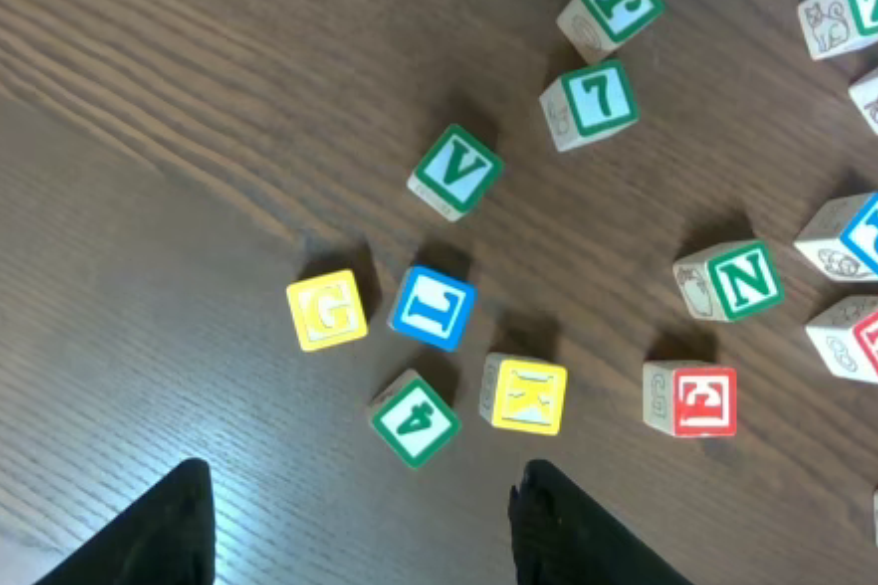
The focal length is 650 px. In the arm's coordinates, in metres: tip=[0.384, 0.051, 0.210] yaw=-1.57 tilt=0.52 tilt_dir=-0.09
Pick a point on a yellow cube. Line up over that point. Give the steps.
Yellow cube: at (325, 307)
Spot straight below the gripper: (333, 364)
Error right in the image ≈ -0.004 m
Error up in the image ≈ 0.028 m
Image right, in the arm's axes = (cos(yaw), sin(yaw)) = (cos(-1.57), sin(-1.57)) = (0.001, -1.000)
Image up, in the arm's axes = (-sin(yaw), cos(yaw)) = (1.000, 0.001)
Move = error right × image right + error up × image up = -0.004 × (0.001, -1.000) + 0.028 × (1.000, 0.001) = (0.028, 0.004) m
Target = tip + move = (0.384, 0.051) + (0.028, 0.004) = (0.412, 0.055) m
Distance to move = √(0.028² + 0.004²) = 0.028 m
Lined up before moving (within 0.02 m)? 0.028 ≥ 0.02, so no
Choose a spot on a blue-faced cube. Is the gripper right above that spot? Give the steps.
Blue-faced cube: at (437, 297)
Spot straight below the gripper: (333, 364)
Error right in the image ≈ 0.045 m
Error up in the image ≈ 0.033 m
Image right, in the arm's axes = (cos(yaw), sin(yaw)) = (cos(-1.57), sin(-1.57)) = (0.001, -1.000)
Image up, in the arm's axes = (-sin(yaw), cos(yaw)) = (1.000, 0.001)
Move = error right × image right + error up × image up = 0.045 × (0.001, -1.000) + 0.033 × (1.000, 0.001) = (0.033, -0.045) m
Target = tip + move = (0.384, 0.051) + (0.033, -0.045) = (0.417, 0.006) m
Distance to move = √(0.033² + (-0.045)²) = 0.056 m
Lined up (within 0.02 m)? 0.056 ≥ 0.02, so no
